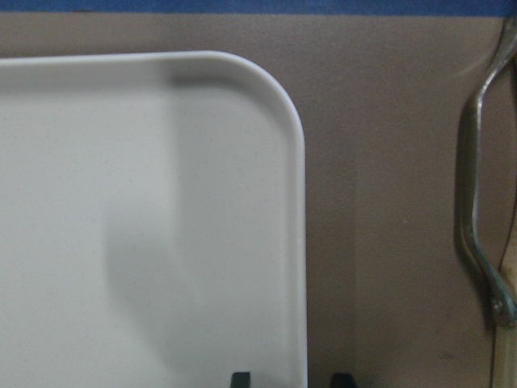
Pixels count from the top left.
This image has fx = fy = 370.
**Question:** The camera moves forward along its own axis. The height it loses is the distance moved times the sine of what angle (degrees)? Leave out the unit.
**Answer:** 84

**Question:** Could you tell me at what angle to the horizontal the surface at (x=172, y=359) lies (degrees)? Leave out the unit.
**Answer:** 1

